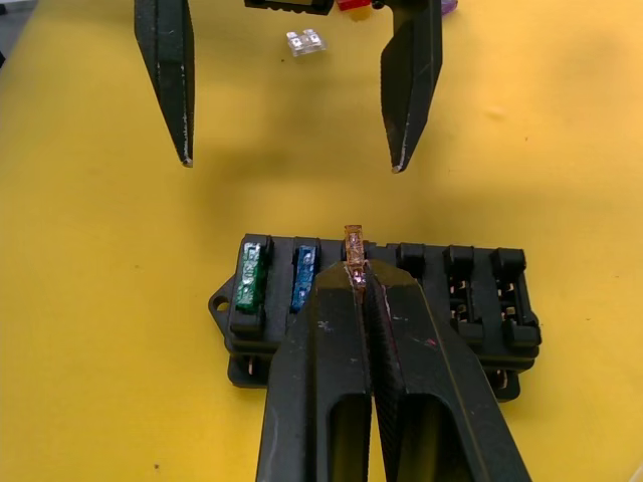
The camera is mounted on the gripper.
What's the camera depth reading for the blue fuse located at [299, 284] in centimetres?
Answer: 12.0
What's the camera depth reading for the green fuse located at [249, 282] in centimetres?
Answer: 11.6
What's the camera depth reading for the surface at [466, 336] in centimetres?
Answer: 11.6
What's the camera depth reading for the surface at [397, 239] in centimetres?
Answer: 16.1
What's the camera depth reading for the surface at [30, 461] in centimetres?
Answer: 11.8
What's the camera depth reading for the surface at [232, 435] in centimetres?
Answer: 12.4
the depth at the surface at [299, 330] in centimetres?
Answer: 7.1
